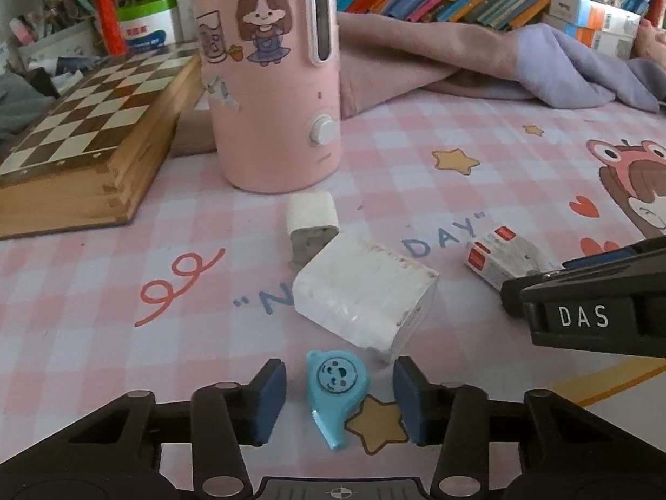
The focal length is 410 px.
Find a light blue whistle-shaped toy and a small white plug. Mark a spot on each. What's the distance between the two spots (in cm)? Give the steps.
Light blue whistle-shaped toy: at (335, 387), depth ~ 15.4 cm
Small white plug: at (311, 221), depth ~ 19.8 cm
Difference in the image plane ~ 7.1 cm
Depth difference = 19.8 - 15.4 = 4.4 cm
Total distance = sqrt(difference in the image plane**2 + depth difference**2) = sqrt(7.1**2 + 4.4**2) = 8.4 cm
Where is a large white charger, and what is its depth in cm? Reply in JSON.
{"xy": [369, 297], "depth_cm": 16.9}
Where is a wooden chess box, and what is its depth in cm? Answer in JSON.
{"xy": [87, 129], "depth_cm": 24.1}
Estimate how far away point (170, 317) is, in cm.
19.2
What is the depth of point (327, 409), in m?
0.150
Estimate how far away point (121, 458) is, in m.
0.062
